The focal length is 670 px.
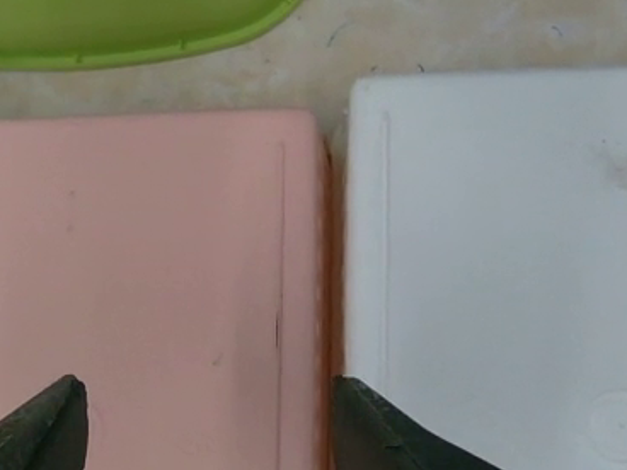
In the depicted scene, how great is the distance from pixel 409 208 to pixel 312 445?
0.318 feet

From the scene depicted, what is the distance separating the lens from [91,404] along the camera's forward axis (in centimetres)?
25.4

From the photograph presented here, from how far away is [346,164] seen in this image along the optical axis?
27.0 centimetres

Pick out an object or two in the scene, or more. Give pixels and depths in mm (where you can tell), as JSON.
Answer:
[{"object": "white box", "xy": [535, 259], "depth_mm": 255}, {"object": "pink box", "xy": [92, 378]}]

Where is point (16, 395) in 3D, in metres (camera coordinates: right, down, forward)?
(-0.122, 0.066, 0.257)

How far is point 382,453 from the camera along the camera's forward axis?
103 millimetres

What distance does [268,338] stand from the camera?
0.26 m

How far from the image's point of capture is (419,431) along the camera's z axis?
0.11m

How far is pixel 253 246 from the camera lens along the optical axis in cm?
26.3

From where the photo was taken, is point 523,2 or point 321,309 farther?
point 523,2

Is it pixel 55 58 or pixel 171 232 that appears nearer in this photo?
pixel 171 232

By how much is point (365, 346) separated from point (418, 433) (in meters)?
0.14

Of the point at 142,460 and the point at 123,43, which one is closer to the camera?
the point at 142,460

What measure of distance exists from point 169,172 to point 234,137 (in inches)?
1.18

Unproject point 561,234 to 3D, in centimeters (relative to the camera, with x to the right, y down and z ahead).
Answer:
(8.9, 0.0, 25.6)

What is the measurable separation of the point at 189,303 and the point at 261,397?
0.152 ft

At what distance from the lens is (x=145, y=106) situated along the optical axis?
36.5 centimetres

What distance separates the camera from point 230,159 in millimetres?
270
